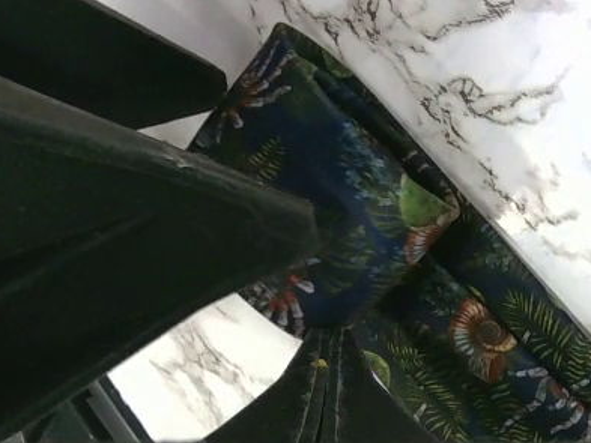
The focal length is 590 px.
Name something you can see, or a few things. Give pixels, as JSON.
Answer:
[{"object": "tie", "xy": [504, 353]}]

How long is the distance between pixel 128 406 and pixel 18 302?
0.603 ft

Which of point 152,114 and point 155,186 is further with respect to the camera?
point 152,114

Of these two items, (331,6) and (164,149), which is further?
(331,6)

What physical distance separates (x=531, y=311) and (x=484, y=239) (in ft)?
0.07

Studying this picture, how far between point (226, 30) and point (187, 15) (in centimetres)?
1.8

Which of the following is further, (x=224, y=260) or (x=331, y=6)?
(x=331, y=6)

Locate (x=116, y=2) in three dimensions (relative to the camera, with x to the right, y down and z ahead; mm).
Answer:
(-65, -80, 230)

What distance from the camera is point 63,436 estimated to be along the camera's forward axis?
0.994 feet

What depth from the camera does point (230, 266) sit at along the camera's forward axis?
117 millimetres

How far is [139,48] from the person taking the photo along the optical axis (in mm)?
178

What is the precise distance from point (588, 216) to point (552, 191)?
1.1 centimetres

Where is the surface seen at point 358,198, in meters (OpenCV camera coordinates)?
(0.015, -0.005, 0.140)

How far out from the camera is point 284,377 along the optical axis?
0.11 meters

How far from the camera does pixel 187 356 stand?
0.24 metres

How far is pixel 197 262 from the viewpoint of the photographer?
0.371 ft

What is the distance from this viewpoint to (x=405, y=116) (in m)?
0.17

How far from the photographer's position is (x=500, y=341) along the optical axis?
149 mm
